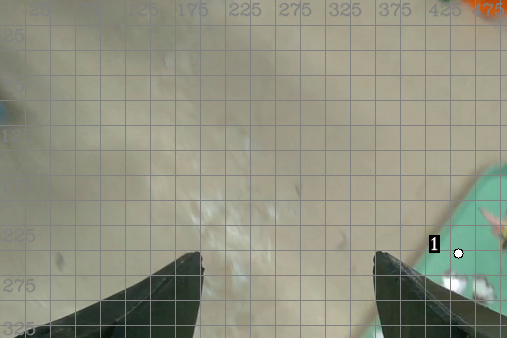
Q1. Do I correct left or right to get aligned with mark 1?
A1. Right, judging by the image.

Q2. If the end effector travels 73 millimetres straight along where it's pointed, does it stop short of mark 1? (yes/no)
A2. Yes.

